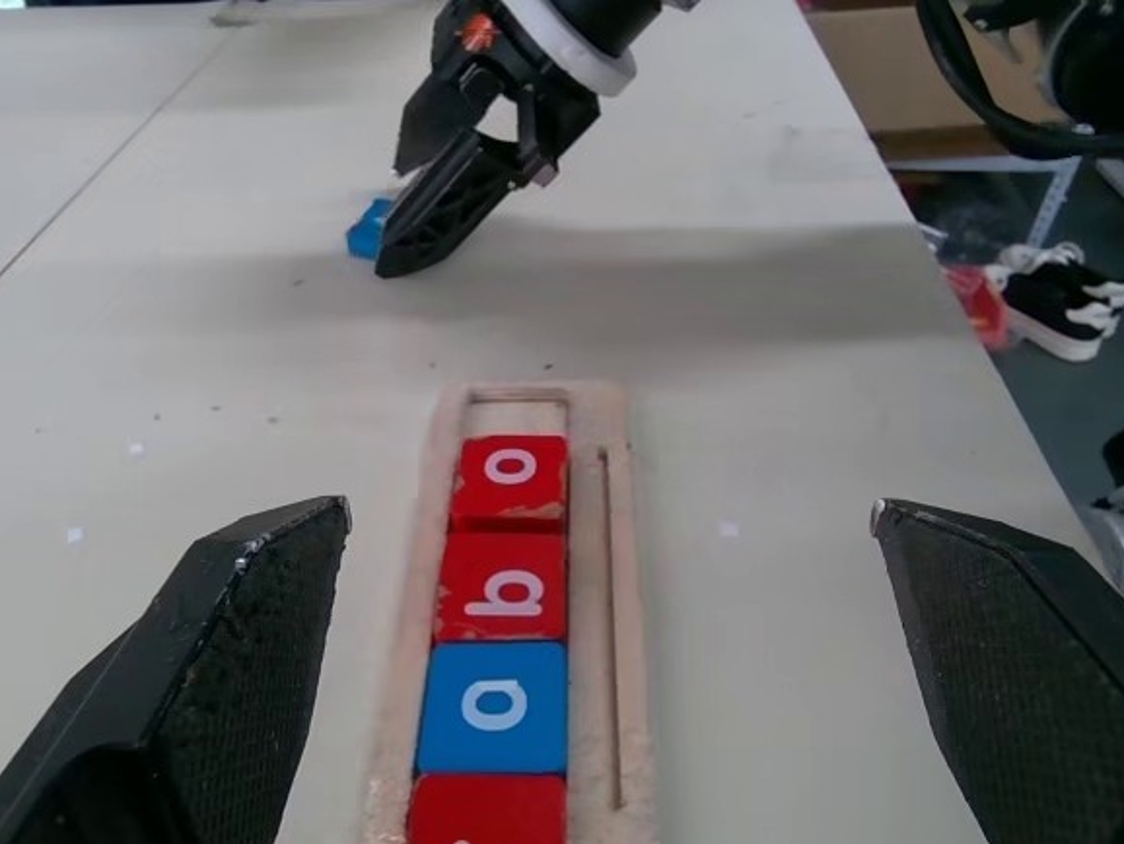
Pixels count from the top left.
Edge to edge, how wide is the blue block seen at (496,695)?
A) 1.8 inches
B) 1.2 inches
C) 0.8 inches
B
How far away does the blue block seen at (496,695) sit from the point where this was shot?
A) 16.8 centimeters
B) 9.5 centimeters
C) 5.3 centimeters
A
